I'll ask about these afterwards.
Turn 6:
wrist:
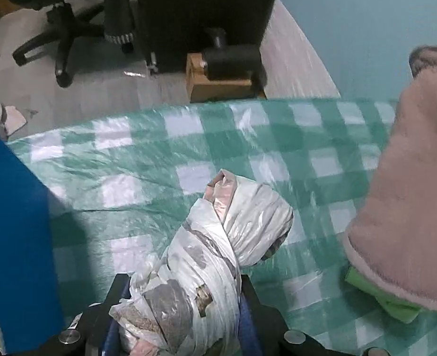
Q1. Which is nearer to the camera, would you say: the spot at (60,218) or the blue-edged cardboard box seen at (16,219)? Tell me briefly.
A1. the blue-edged cardboard box seen at (16,219)

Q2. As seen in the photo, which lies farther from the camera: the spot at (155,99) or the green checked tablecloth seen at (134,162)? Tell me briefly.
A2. The spot at (155,99) is the more distant one.

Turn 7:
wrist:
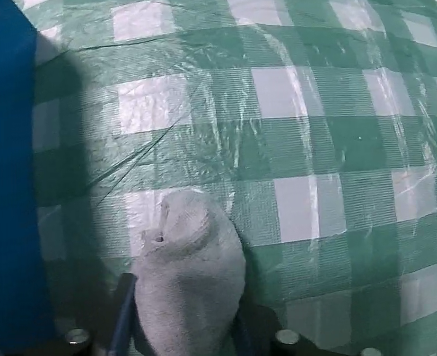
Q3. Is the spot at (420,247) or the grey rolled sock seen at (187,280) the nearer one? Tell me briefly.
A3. That's the grey rolled sock seen at (187,280).

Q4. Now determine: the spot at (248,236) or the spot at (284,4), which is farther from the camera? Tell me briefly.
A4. The spot at (284,4).

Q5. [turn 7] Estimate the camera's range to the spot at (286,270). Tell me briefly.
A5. Depth: 13.0 cm.

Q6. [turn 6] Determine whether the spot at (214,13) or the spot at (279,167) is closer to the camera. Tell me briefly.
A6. The spot at (279,167) is closer to the camera.

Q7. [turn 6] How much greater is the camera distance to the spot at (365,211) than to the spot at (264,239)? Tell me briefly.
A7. Just about 4.7 cm.

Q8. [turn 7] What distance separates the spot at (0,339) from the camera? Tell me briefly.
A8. About 7.3 cm.

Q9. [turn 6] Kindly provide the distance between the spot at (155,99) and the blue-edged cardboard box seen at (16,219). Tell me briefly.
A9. Looks like 105.7 cm.

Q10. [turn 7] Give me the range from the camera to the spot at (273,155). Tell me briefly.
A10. 14.0 cm, roughly.

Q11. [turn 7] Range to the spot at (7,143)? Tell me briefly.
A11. Its depth is about 11.0 cm.

